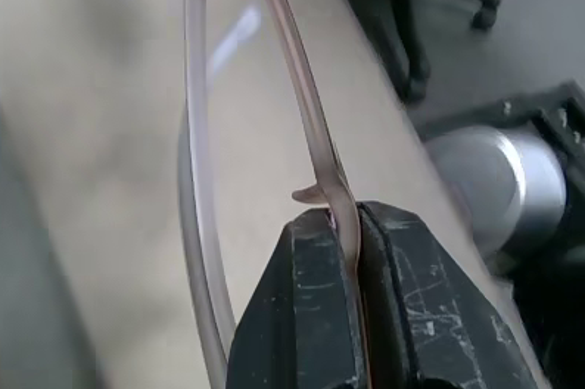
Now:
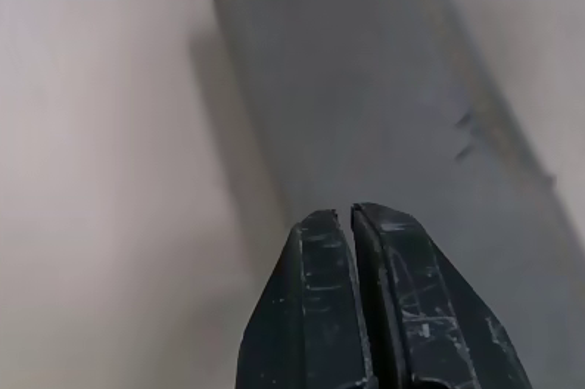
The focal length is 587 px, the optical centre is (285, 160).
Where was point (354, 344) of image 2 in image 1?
on the gripper
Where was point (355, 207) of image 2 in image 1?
on the gripper
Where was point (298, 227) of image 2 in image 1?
on the gripper
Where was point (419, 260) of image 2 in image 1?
on the gripper
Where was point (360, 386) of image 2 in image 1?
on the gripper
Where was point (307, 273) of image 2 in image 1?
on the gripper
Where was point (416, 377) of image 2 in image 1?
on the gripper
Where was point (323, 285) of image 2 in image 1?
on the gripper
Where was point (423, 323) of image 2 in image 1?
on the gripper
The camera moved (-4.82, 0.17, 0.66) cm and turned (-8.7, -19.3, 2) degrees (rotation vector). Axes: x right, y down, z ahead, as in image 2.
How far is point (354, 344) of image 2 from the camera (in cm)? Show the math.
In image 1: it moves with the camera, so can't triangulate
Estimated depth ~ 6.5 cm
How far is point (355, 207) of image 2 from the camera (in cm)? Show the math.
In image 1: it moves with the camera, so can't triangulate
Estimated depth ~ 9.6 cm
